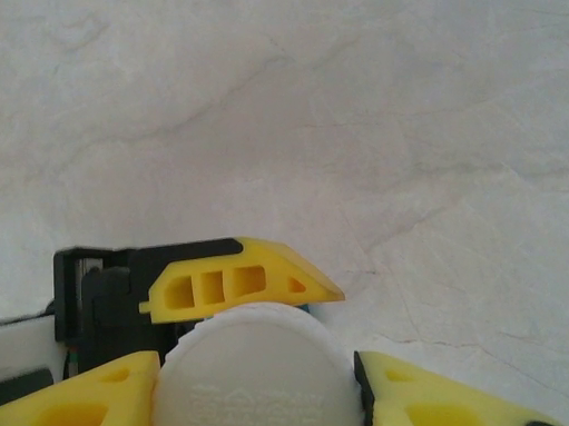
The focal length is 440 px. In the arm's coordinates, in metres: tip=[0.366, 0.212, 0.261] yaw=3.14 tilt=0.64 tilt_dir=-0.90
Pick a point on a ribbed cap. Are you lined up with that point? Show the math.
Ribbed cap: at (257, 388)
Going straight down, the gripper lands at: (255, 377)
Gap right in the image ≈ 0.007 m
Gap up in the image ≈ 0.003 m
Image right, in the arm's axes = (cos(yaw), sin(yaw)) = (cos(3.14), sin(3.14)) = (-1.000, 0.002)
Image up, in the arm's axes = (-sin(yaw), cos(yaw)) = (-0.002, -1.000)
Move = gap right * image right + gap up * image up = 0.007 * (-1.000, 0.002) + 0.003 * (-0.002, -1.000) = (-0.007, -0.003) m
Target = tip + move = (0.366, 0.212) + (-0.007, -0.003) = (0.359, 0.209) m
Distance to move = sqrt((-0.007)^2 + (-0.003)^2) = 0.008 m
Lined up (within 0.02 m)? 0.008 < 0.02, so yes
